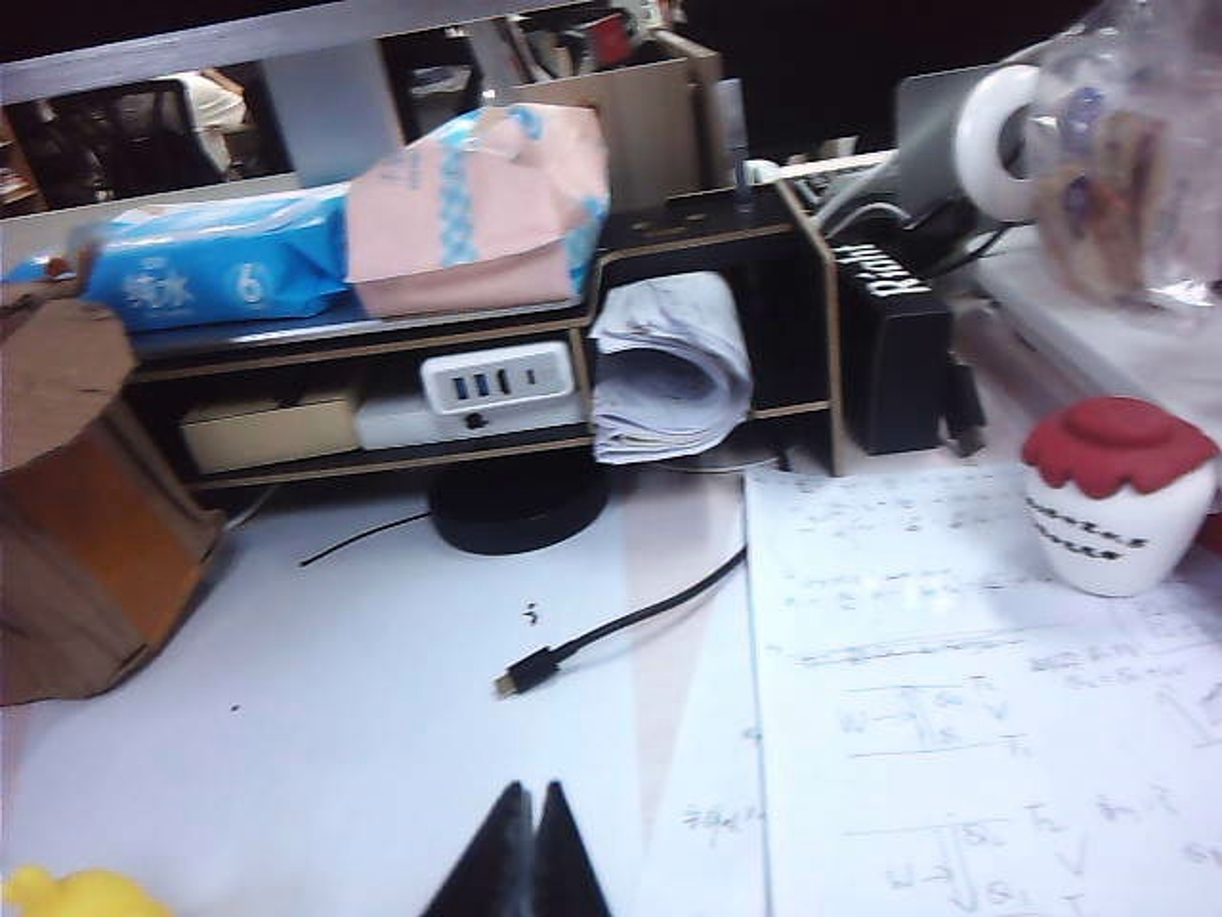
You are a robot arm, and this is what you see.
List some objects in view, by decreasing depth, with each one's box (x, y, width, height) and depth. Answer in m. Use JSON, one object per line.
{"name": "brown cardboard box", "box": [516, 32, 211, 180], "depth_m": 0.593}
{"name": "white tape roll", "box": [955, 65, 84, 157], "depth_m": 0.529}
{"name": "brown cardboard box", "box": [179, 374, 180, 100], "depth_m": 0.469}
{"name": "black round base", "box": [430, 451, 177, 105], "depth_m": 0.447}
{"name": "white power strip", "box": [420, 342, 155, 73], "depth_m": 0.444}
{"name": "black box", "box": [832, 243, 121, 212], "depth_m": 0.442}
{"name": "blue wet wipes pack", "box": [86, 185, 262, 146], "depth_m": 0.439}
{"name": "pink tissue pack", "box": [346, 103, 263, 214], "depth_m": 0.415}
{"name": "brown cardboard box", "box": [0, 300, 221, 405], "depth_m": 0.374}
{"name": "black USB cable", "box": [495, 546, 252, 151], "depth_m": 0.351}
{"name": "white jar with red lid", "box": [1022, 397, 196, 199], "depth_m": 0.318}
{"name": "handwritten paper sheet", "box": [747, 466, 475, 451], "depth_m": 0.303}

